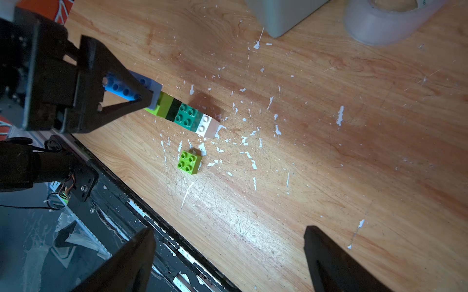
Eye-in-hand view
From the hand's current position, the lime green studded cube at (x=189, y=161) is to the left.
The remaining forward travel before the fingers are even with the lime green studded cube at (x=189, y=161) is 17.6 centimetres.
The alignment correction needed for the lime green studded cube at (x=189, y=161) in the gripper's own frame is 7.0 centimetres left and 6.6 centimetres down.
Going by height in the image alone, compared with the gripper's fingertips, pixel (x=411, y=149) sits higher.
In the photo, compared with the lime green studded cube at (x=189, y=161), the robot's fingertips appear lower.
